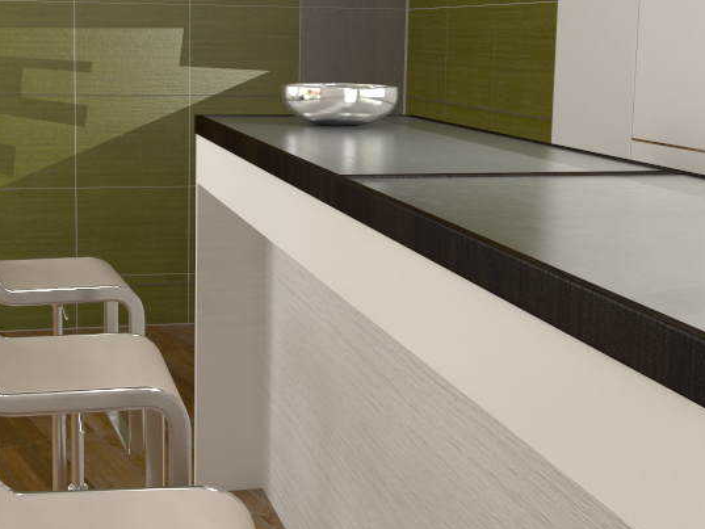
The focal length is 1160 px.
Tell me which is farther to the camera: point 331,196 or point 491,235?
point 331,196

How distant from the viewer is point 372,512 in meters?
2.50

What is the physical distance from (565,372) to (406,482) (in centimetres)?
116

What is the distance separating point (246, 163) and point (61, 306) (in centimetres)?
72

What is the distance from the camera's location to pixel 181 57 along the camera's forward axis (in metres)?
5.27

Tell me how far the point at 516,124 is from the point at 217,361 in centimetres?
163

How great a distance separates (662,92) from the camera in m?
3.47

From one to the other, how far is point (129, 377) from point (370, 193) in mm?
659

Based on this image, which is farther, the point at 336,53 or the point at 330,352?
the point at 336,53

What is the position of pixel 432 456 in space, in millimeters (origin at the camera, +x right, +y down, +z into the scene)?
(143, 344, 2134)

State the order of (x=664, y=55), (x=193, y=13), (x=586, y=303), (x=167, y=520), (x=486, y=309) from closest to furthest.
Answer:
1. (x=586, y=303)
2. (x=486, y=309)
3. (x=167, y=520)
4. (x=664, y=55)
5. (x=193, y=13)

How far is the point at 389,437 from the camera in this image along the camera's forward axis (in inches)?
93.4

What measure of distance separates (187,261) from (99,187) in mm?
545

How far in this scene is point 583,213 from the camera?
1.61 meters

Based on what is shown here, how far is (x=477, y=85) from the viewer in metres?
4.77

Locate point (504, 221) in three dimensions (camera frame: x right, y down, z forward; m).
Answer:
(0.20, -0.06, 1.53)

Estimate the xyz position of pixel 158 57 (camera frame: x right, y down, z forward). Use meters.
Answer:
(-0.89, -0.95, 5.24)

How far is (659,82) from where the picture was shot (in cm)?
348

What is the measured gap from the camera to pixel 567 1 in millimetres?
3997

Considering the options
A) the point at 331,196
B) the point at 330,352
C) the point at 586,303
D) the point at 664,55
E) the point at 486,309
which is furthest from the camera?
the point at 664,55

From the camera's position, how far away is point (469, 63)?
4.84 meters

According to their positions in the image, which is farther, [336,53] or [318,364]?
[336,53]

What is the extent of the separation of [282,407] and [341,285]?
141 cm
